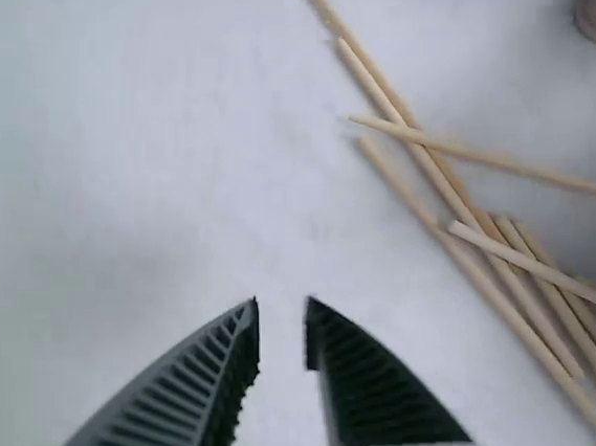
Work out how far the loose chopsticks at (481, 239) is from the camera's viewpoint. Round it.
~21 cm
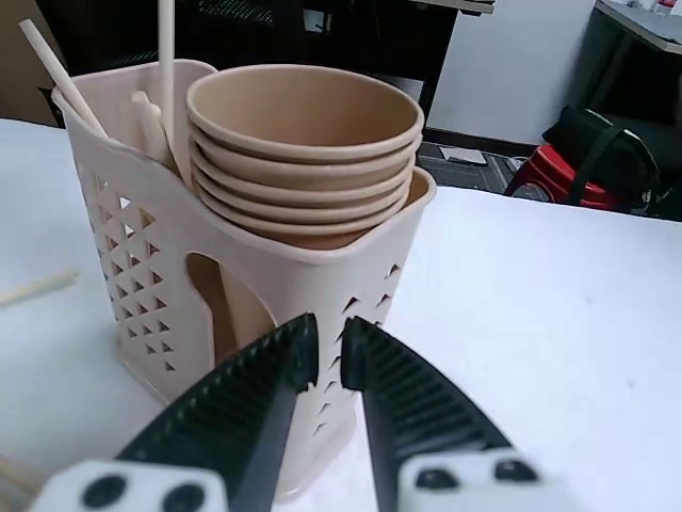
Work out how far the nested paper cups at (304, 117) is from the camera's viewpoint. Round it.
~19 cm
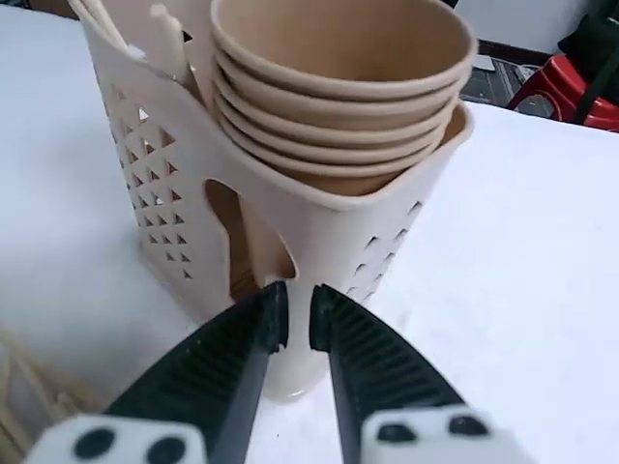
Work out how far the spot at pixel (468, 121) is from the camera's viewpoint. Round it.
~14 cm
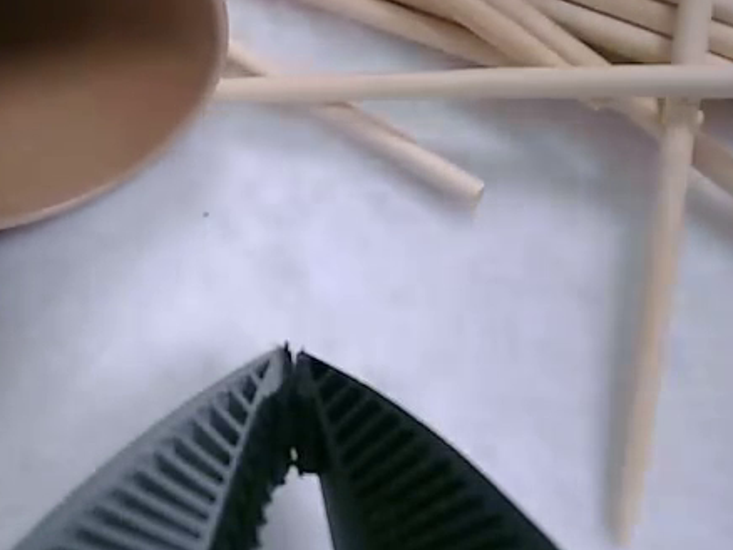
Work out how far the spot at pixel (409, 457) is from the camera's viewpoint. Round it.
~10 cm
